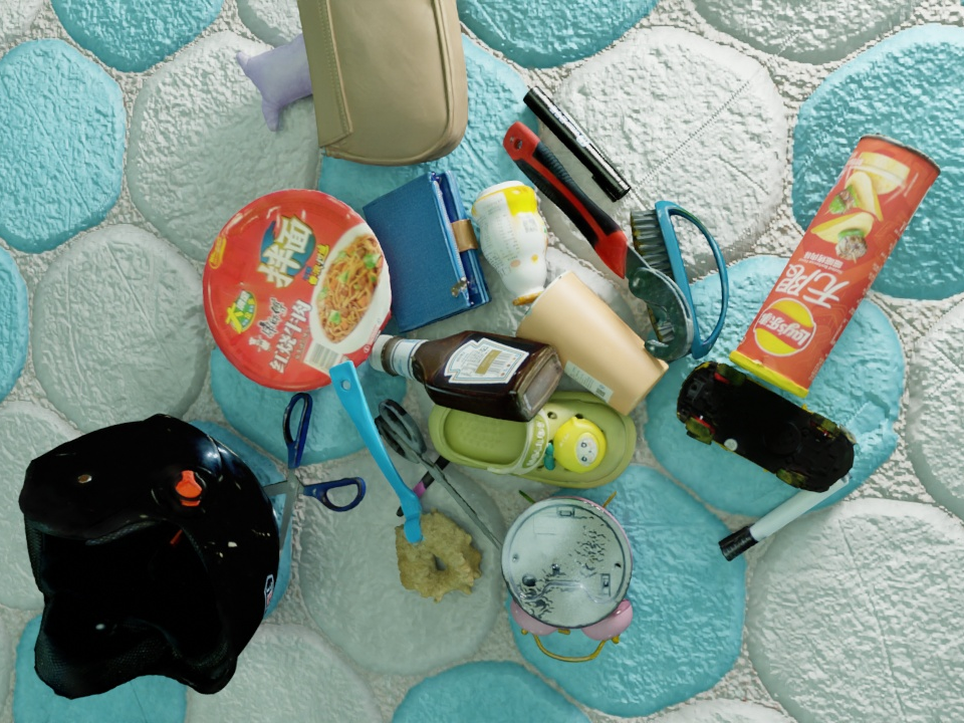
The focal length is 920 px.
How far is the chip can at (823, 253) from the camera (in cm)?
76.9
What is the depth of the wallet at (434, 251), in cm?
87.2
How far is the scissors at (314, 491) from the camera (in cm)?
90.6
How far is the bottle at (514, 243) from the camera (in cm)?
84.3
